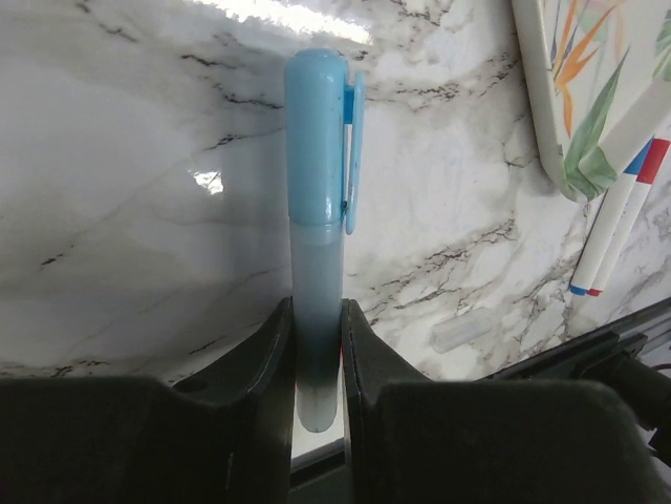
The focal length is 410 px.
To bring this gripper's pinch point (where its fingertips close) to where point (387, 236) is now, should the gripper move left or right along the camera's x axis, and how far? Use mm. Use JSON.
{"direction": "right", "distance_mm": 26}

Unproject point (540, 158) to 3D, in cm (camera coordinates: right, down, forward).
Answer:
(10.4, -5.1, 21.0)

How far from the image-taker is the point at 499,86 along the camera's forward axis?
17.0 cm

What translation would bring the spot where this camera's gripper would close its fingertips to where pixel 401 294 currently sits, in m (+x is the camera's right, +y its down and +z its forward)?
(0.035, -0.001, 0.041)

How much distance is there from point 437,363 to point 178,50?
0.204 meters

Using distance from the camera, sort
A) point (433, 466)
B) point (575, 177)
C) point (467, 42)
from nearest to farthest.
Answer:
point (433, 466)
point (467, 42)
point (575, 177)

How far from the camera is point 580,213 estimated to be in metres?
0.267

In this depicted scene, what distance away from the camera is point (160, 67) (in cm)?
9.7

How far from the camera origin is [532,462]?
30 millimetres

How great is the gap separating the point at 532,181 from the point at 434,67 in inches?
3.98

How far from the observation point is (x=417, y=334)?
213 millimetres

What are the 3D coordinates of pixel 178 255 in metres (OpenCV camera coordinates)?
(-0.046, 0.000, 0.119)

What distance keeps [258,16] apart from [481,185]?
0.126 metres

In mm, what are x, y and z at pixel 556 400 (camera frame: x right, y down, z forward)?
(18, 12, 33)

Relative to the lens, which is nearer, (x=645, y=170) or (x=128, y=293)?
(x=128, y=293)

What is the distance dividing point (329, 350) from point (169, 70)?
0.088 meters

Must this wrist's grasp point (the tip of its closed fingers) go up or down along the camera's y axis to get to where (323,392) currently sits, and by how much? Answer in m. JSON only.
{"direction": "down", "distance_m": 0.025}

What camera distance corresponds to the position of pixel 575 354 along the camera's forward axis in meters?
0.399

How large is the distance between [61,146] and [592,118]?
0.786 feet

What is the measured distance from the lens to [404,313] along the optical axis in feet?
0.648

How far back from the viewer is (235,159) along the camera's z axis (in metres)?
0.117

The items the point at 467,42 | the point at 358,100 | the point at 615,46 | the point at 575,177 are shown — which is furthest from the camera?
the point at 575,177

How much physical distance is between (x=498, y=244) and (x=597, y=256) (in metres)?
0.120

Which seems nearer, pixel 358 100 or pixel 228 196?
pixel 358 100

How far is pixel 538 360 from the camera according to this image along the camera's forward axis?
0.344 meters

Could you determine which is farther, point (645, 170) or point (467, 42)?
point (645, 170)

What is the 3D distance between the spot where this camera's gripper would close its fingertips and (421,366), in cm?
10.5
